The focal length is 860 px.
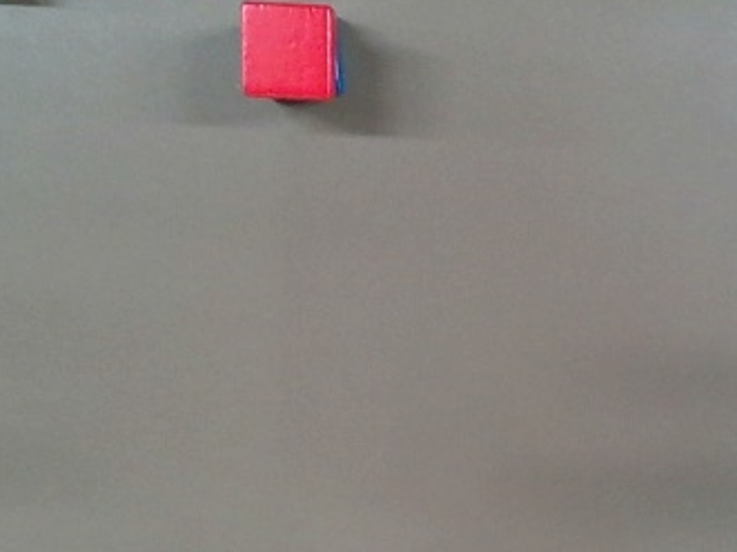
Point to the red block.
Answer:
[288, 50]

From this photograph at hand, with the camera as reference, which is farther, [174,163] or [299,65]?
[174,163]

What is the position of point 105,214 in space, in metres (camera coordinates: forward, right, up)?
(0.613, -0.176, 0.040)

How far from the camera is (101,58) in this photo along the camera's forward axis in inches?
23.41

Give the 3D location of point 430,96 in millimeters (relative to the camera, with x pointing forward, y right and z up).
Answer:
(588, 43, 118)

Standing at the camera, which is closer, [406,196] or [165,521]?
[406,196]

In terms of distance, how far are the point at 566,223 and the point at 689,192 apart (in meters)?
0.09

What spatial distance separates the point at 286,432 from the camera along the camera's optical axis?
2.080ft

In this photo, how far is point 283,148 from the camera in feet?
1.96

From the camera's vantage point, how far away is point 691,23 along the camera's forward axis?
570 millimetres

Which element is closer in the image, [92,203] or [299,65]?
[299,65]

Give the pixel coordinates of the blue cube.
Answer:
(341, 85)

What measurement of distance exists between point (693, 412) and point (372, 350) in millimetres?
243

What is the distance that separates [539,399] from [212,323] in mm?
241

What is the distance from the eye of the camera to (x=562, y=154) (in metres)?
0.59

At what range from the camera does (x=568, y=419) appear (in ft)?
2.04

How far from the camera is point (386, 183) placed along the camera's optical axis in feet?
1.97

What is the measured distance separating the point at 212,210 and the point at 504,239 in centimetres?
20.1

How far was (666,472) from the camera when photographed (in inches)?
24.63
